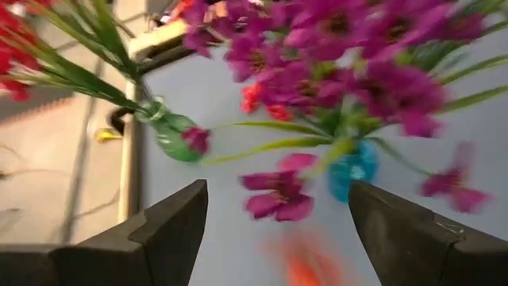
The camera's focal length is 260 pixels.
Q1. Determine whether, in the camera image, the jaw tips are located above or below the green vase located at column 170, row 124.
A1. The jaw tips appear below the green vase located at column 170, row 124 in the camera image.

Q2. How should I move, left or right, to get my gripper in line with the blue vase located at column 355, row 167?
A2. Right, I think.

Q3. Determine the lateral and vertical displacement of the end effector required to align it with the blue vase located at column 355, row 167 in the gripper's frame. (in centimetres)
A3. Move the gripper 11.2 centimetres right and 7.9 centimetres down.

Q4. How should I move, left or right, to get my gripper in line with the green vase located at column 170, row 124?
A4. Left, I think.

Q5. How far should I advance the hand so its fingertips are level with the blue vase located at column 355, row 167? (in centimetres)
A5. About 19.4 centimetres.

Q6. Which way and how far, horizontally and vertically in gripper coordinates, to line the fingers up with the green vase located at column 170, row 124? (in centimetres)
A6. Shift 14.9 centimetres left and 5.3 centimetres down.

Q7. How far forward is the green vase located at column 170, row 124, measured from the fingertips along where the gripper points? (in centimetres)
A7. Looks like 30.0 centimetres.

